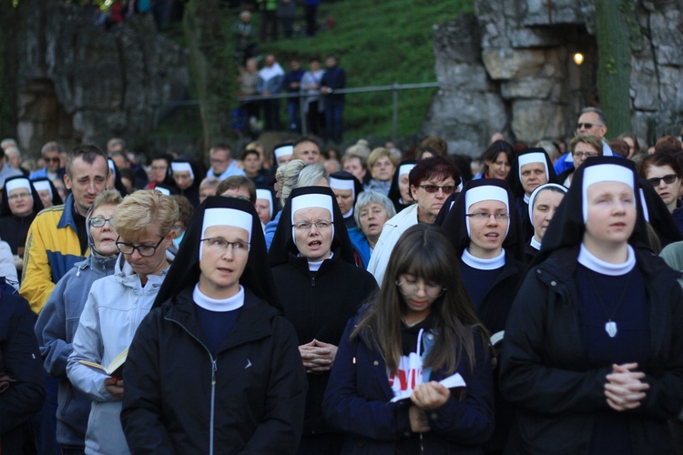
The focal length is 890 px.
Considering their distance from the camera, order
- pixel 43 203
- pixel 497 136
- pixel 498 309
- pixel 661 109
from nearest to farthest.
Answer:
pixel 498 309 → pixel 43 203 → pixel 497 136 → pixel 661 109

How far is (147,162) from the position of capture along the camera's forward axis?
23.6m

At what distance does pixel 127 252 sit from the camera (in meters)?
5.10

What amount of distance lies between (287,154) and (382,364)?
6.43 m

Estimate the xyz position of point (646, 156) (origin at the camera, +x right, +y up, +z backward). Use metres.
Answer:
(2.51, 0.59, -7.34)

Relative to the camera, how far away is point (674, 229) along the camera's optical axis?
6.04 metres

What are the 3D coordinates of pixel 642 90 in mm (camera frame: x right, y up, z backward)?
(5505, 2507, -16312)

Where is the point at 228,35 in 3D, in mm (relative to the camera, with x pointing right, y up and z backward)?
(-3653, 6205, -28734)

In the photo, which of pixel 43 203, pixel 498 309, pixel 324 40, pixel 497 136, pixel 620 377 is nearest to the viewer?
pixel 620 377

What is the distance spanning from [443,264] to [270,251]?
1.67 meters

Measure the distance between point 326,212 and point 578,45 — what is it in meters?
14.2

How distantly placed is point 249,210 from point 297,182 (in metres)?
2.23

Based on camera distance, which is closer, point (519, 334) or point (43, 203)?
point (519, 334)

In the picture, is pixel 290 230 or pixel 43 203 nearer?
pixel 290 230

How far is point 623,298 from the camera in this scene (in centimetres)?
425

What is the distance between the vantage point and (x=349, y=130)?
2305 cm

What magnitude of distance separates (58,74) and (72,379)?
884 inches

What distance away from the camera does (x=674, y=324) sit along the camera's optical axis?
13.9ft

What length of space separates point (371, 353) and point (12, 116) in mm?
24806

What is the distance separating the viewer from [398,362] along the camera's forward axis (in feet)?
14.6

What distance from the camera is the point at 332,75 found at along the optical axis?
19750mm

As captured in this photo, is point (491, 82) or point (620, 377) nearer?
point (620, 377)

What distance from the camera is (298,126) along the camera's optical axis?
68.9ft
